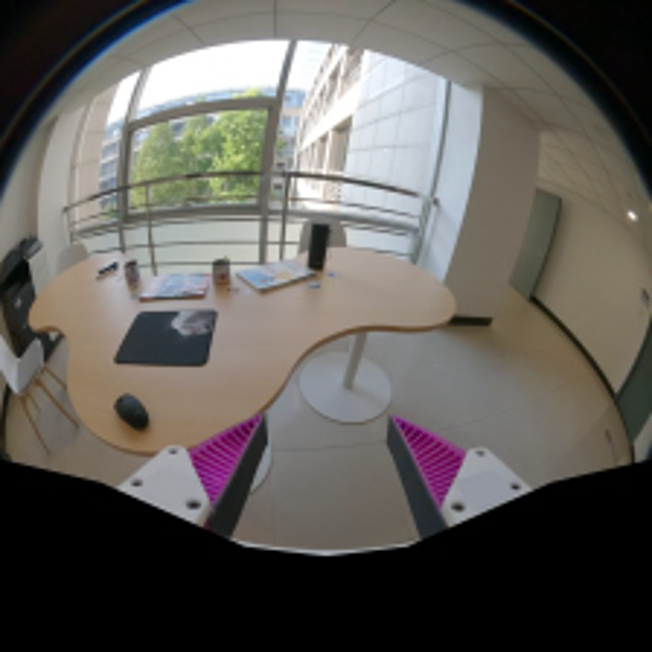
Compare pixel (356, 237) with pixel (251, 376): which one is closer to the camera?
Pixel (251, 376)
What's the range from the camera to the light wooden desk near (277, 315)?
79cm
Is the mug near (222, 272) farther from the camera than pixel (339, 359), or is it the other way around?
Pixel (339, 359)
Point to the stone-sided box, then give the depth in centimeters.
No stone-sided box visible
